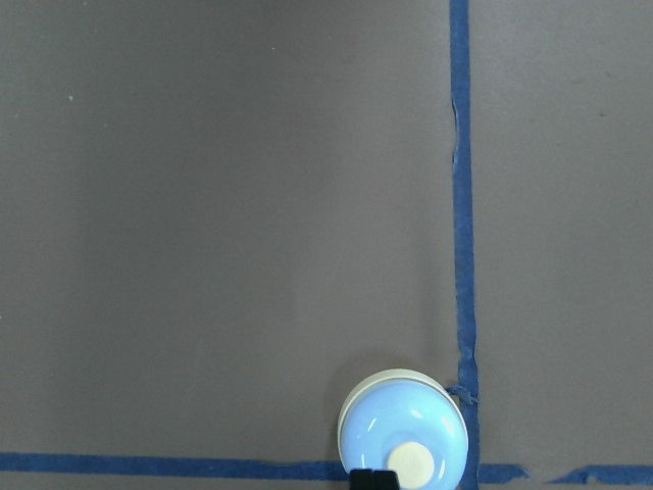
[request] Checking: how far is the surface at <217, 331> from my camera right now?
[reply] 25.5 cm
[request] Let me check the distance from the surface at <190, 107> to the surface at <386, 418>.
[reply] 19.2 cm
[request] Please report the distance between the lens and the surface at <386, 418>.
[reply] 21.8 cm
